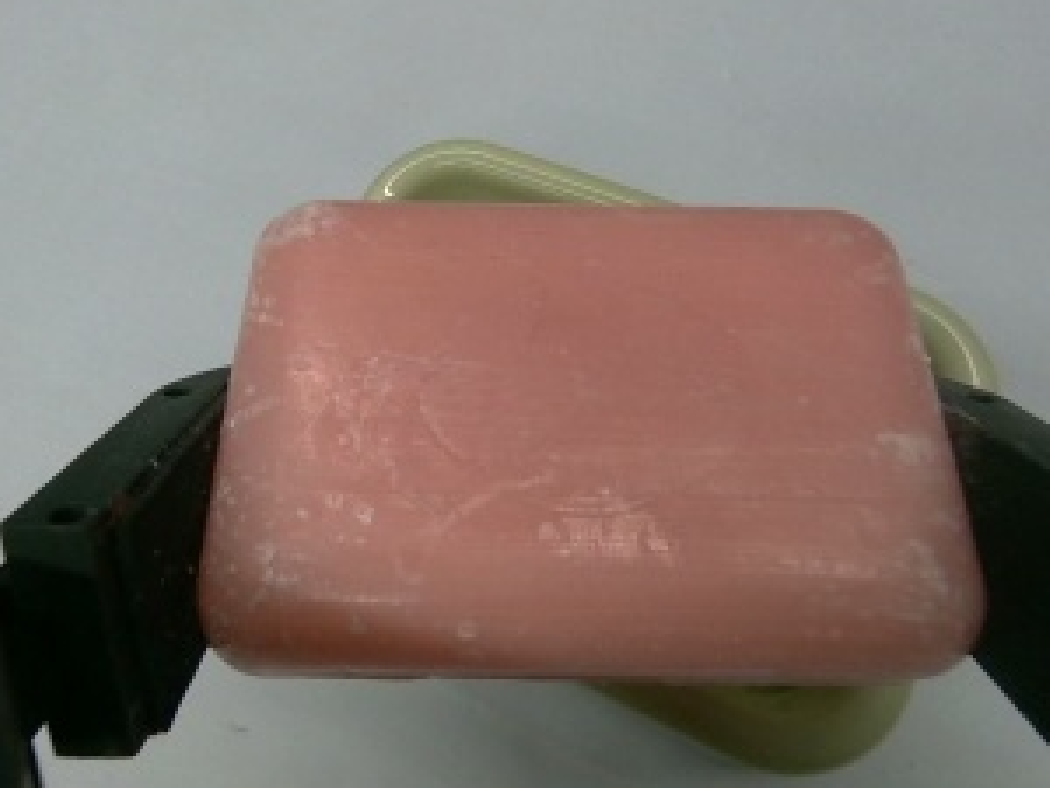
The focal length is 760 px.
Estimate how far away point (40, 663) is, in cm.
6.5
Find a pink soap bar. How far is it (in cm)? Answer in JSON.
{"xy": [582, 471], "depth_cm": 7.2}
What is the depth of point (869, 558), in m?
0.07
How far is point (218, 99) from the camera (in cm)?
21.4
